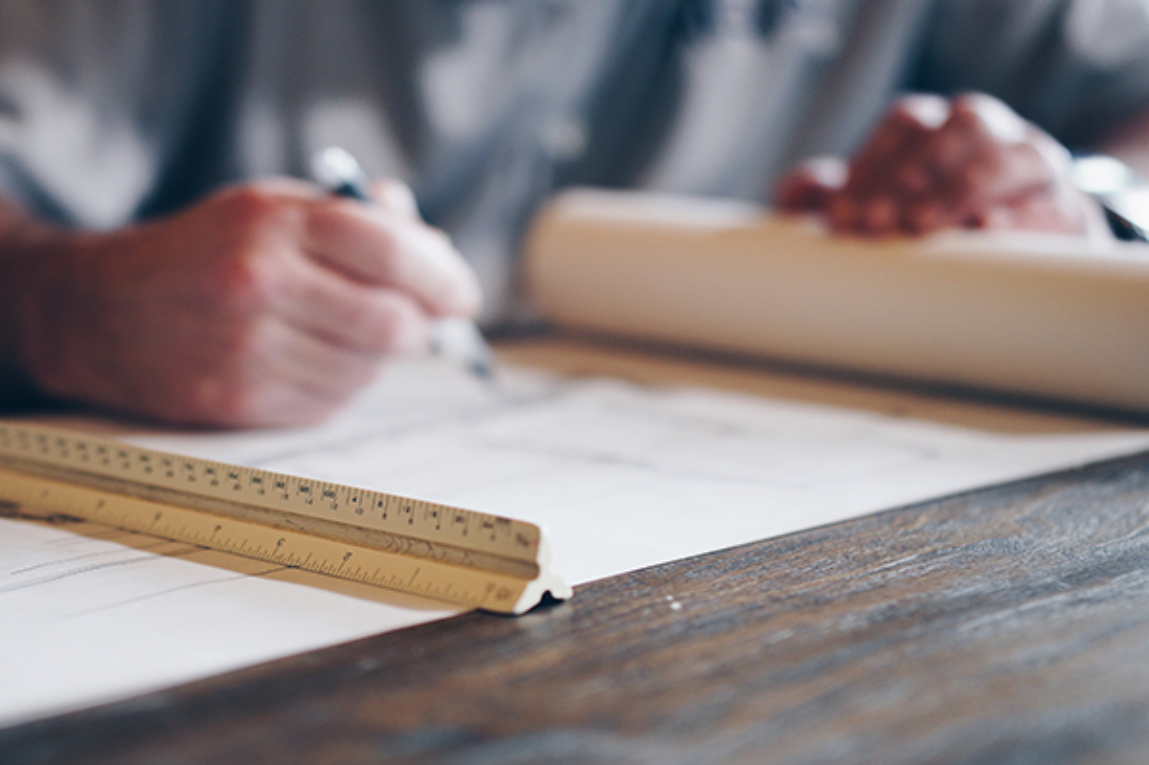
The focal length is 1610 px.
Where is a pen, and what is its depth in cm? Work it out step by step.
Pixel: (444, 330)
Endpoints: (323, 150), (488, 378)
Span in the image = √((488 − 323)² + (378 − 150)²) = 281 px
Physical span ≈ 10.4 cm
Depth = focal length × physical span / span in the image = 1610 × 10.4 / 281 = 59.6 cm
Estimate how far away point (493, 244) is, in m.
0.848
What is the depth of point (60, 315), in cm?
54.0
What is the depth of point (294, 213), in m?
0.509
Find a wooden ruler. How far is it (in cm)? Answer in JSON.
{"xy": [185, 501], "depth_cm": 42.4}
